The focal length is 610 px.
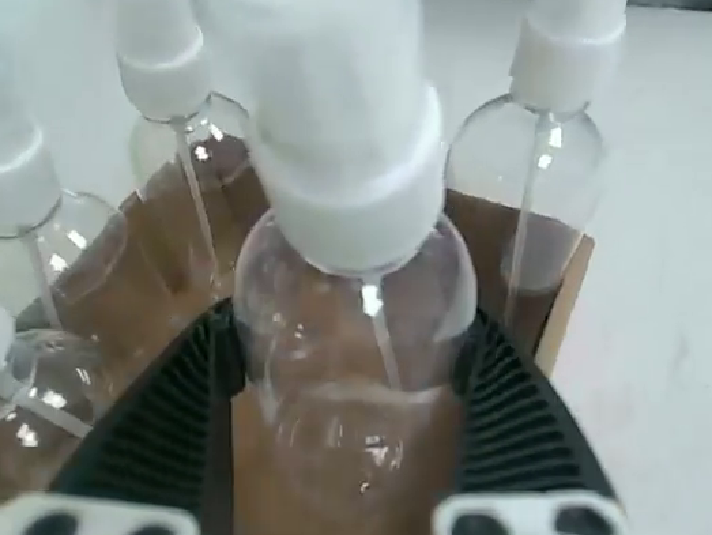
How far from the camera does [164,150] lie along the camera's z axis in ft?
0.61

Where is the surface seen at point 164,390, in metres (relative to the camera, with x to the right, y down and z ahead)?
(-0.032, 0.021, 0.104)

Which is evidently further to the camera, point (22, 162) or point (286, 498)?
point (286, 498)

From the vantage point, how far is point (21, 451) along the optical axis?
12.8 centimetres

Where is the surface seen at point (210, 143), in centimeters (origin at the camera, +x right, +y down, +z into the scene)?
(-4.5, -3.8, 18.7)

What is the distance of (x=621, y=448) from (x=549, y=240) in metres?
0.08

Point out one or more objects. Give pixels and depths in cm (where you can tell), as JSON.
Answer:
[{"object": "box wall", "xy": [564, 290], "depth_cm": 18.9}, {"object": "clear bottle", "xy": [357, 290]}]

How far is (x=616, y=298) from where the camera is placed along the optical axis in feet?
0.81

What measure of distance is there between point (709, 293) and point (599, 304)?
0.141 ft

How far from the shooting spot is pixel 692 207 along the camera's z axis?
0.27 m

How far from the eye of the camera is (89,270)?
0.555 feet

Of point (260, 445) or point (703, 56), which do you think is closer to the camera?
point (260, 445)

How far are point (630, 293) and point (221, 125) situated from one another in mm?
172

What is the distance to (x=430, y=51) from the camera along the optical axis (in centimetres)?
37.8

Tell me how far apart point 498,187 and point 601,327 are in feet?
0.34

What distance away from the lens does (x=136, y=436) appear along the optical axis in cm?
9.2

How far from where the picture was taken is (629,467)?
0.20 metres

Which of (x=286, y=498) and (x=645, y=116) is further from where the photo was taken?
(x=645, y=116)
